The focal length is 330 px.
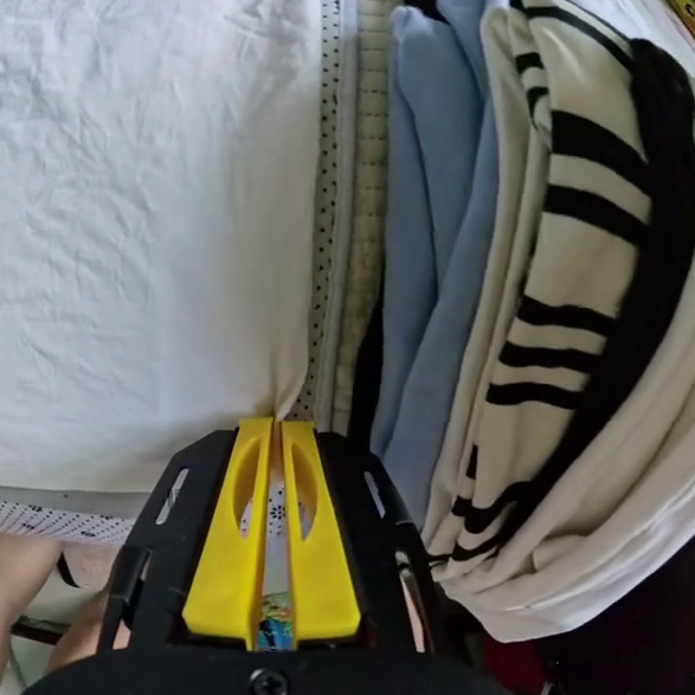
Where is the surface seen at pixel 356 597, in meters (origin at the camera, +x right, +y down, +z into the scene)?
(0.004, 0.049, 0.055)

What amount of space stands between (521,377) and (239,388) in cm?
13.0

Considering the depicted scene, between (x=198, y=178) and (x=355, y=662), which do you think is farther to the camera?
(x=198, y=178)

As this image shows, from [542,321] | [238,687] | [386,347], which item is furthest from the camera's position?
[386,347]

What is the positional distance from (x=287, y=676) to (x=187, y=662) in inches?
0.66

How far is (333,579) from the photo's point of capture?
2.29 inches

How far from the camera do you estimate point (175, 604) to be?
46mm

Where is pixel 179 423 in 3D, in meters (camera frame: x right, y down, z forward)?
(-0.089, 0.038, 0.157)

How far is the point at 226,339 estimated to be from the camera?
0.514 ft

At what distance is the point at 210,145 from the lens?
134mm

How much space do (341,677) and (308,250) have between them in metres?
0.16

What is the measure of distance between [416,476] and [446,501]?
0.02 m

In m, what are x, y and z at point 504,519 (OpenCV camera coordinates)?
(0.083, 0.080, 0.145)

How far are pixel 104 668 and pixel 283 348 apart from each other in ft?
0.49

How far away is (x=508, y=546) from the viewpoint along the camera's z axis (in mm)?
145

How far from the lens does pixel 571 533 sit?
0.438ft

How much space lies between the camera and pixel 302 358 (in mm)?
169

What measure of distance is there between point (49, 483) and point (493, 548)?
26.8cm

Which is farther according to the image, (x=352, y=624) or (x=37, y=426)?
(x=37, y=426)

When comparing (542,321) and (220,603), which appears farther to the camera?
(542,321)

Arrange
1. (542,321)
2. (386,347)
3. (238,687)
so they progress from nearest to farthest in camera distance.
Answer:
(238,687)
(542,321)
(386,347)

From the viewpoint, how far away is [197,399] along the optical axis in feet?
0.52

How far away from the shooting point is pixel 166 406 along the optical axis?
0.15m
